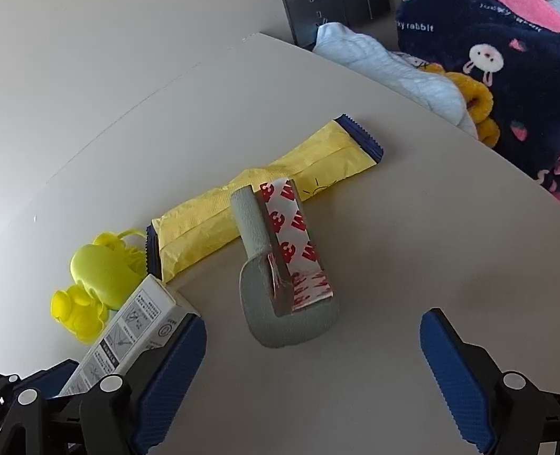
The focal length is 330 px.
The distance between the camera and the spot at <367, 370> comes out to 13.0 cm.
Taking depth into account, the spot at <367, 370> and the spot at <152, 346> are 10.3 cm apart.
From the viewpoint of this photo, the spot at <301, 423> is 12.5 cm away.
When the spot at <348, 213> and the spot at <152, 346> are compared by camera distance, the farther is the spot at <348, 213>.
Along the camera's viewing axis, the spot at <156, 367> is 8.3 cm out.
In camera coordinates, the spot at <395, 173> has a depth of 17.9 cm.
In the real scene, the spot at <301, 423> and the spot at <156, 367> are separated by 7.7 cm, point to point.
